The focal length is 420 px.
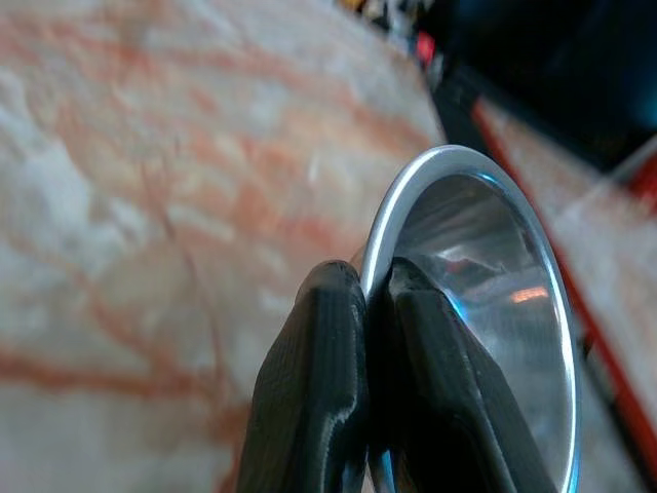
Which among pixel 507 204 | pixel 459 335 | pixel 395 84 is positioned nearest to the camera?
pixel 459 335

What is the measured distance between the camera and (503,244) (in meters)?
0.158

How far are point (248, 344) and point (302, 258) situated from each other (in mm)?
70

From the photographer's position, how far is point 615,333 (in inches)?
15.84

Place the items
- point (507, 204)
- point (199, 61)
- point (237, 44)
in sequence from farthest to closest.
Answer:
1. point (237, 44)
2. point (199, 61)
3. point (507, 204)

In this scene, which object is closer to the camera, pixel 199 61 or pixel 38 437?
pixel 38 437

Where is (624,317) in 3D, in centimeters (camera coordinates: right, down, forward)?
(29.8, 7.3, 42.4)

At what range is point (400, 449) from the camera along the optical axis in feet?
0.213

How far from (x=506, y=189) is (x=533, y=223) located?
0.022m

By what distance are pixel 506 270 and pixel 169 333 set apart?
13.5 cm

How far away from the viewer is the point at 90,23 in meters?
0.299

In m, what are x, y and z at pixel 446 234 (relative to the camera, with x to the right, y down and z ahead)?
(0.040, -0.004, 0.147)

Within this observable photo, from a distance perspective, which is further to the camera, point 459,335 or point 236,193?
point 236,193

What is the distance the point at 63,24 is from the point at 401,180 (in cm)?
29.9

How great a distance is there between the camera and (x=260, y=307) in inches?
7.93

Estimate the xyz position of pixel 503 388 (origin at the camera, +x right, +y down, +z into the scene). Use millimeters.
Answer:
(26, 22, 63)

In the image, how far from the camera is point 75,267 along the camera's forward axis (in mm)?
170

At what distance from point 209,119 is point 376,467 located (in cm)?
27.0

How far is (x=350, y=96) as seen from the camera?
464mm

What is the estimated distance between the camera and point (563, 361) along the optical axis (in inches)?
6.19

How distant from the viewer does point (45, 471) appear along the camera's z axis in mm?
122

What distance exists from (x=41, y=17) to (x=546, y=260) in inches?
13.06

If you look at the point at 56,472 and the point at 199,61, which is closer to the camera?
the point at 56,472
